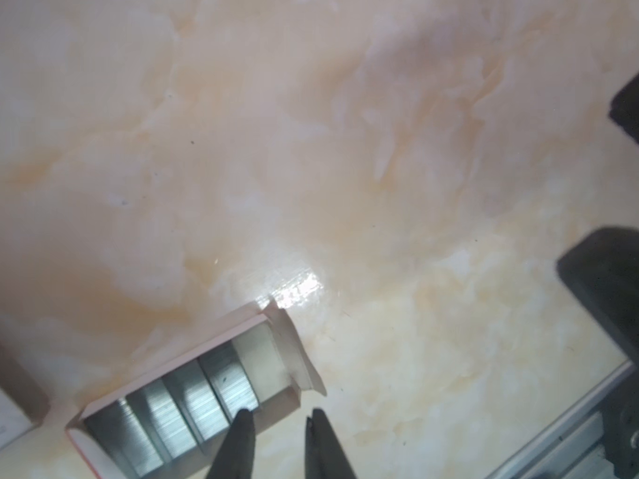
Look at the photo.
Operator: Is the point at (572, 457) less than 0.6m from the camera? Write 1 for yes and 0 for no.
Robot: 1
Operator: How much distance separates the camera from the point at (481, 120) (meters)? Round it. Leave out the unit.
Robot: 0.16
Operator: How much distance separates the camera from the point at (379, 425) (meters)? Round it. Leave out the unit.
Robot: 0.16
Operator: What is the distance between the camera and the point at (501, 154) (meters)? Round it. Leave out the unit.
Robot: 0.17
Operator: 0.4m: is the point at (547, 461) farther than that from the camera? Write 1 for yes and 0 for no.
Robot: 0
Operator: How far away from the viewer does the point at (216, 222) sit (meters)? Round it. Leave out the unit.
Robot: 0.11
Operator: How far into the scene is the point at (272, 229), counting from the camera (meters)? Round it. Leave out the unit.
Robot: 0.12
